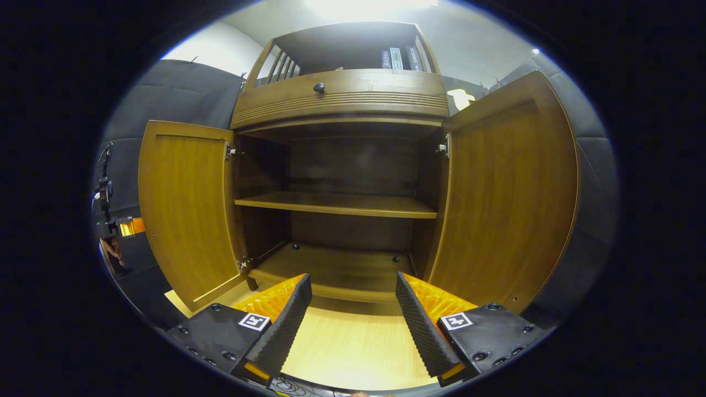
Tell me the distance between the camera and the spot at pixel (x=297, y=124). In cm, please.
~34.3 cm.
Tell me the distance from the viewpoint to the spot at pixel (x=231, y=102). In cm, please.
~67.3 cm.
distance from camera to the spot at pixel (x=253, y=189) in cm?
~49.2 cm.
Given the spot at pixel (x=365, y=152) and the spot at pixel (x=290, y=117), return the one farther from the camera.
The spot at pixel (x=365, y=152).
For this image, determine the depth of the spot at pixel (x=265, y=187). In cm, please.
~55.2 cm.
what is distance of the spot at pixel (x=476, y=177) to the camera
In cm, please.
~20.5 cm.
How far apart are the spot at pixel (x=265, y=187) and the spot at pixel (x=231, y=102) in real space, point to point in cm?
~72.5 cm.
